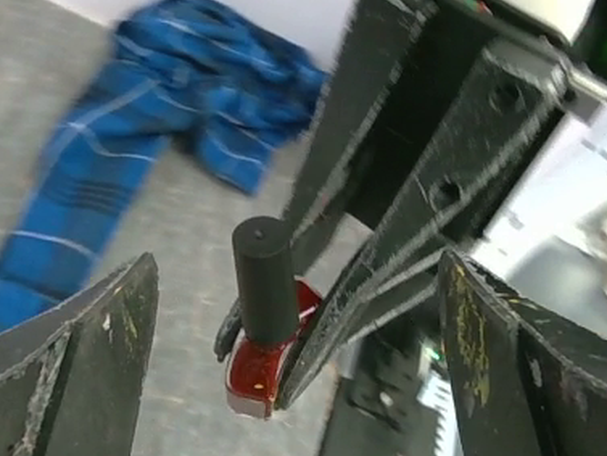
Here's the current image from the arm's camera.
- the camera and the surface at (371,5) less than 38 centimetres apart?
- Yes.
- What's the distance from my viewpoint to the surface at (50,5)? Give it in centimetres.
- Around 79.5 centimetres.
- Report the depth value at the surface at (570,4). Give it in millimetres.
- Roughly 169 millimetres from the viewpoint.
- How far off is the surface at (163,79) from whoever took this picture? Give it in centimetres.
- Roughly 69.8 centimetres from the viewpoint.
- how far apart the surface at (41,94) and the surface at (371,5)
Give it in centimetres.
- About 63.1 centimetres.
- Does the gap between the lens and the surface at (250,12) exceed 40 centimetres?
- Yes.
